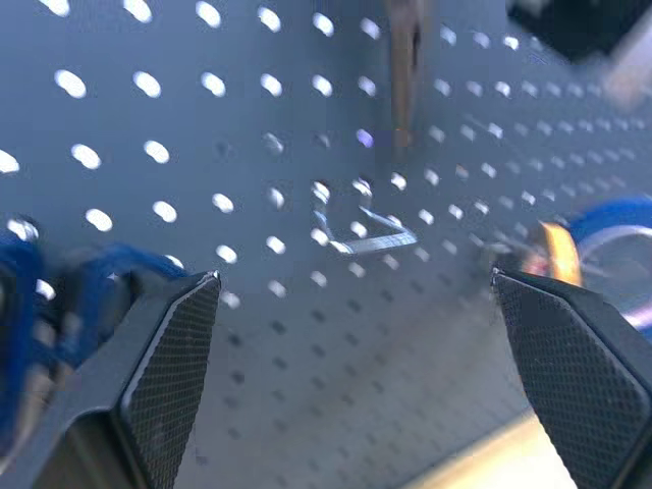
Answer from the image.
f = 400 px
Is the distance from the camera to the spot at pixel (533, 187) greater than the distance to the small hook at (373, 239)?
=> Yes.
